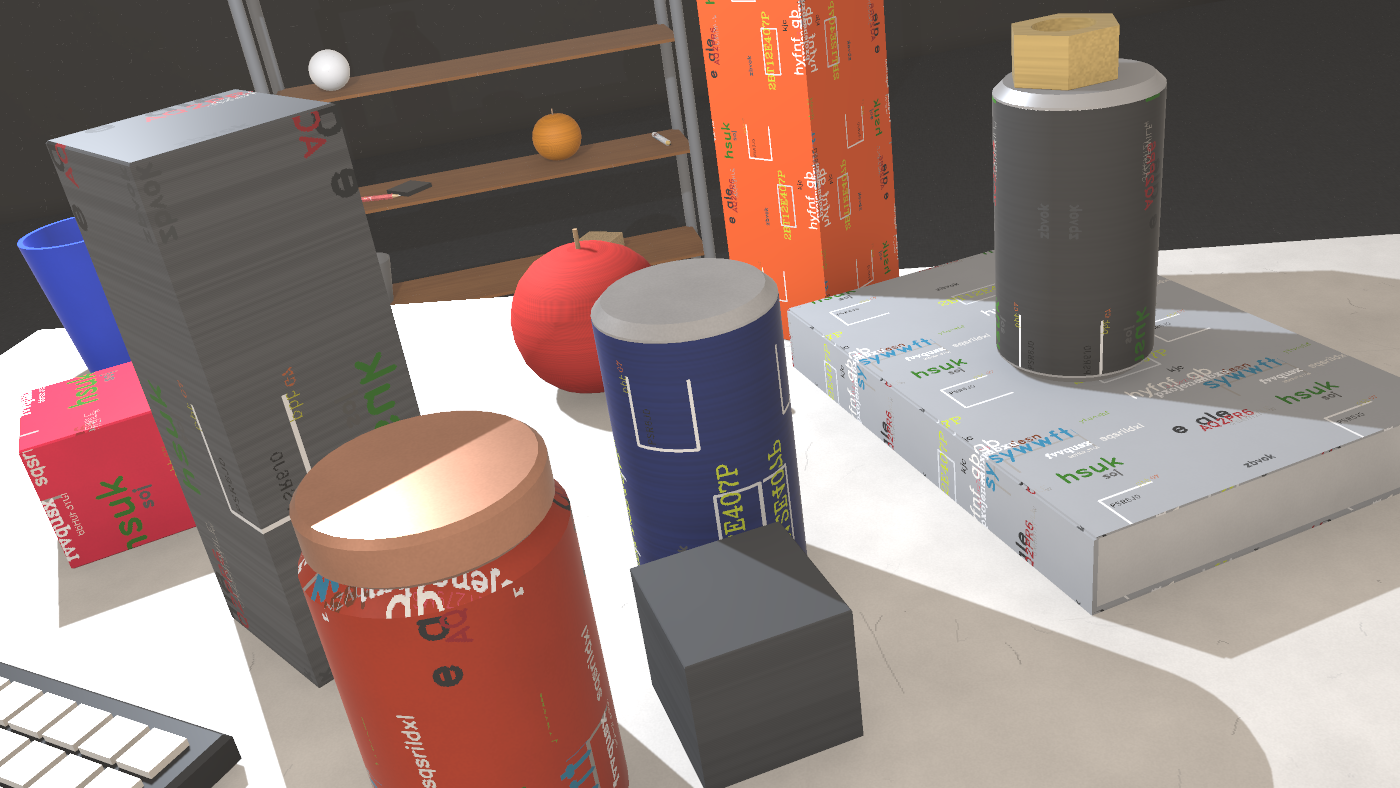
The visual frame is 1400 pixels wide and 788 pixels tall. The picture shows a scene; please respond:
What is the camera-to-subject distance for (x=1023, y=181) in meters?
0.46

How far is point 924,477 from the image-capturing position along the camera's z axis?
505 millimetres

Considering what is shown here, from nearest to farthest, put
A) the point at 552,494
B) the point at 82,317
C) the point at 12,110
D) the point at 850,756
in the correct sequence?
the point at 552,494 < the point at 850,756 < the point at 82,317 < the point at 12,110

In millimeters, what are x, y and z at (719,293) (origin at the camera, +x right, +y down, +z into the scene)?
(7, -34, 398)

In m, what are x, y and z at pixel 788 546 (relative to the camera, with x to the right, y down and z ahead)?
(0.029, 0.050, 0.385)

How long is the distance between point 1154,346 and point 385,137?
356.2 cm

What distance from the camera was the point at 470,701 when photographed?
29.8 centimetres

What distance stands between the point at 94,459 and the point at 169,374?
151 millimetres

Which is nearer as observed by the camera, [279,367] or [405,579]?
[405,579]

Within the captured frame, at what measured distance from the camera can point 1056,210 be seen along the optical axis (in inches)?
18.04

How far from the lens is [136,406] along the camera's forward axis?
52.7cm

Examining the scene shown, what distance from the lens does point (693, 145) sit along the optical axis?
76.88 inches

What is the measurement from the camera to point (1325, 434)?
43.4 centimetres

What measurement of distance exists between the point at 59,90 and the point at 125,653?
11.892 feet

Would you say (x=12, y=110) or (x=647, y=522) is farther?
(x=12, y=110)

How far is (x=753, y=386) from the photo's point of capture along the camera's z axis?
1.295 feet

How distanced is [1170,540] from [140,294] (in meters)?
0.36
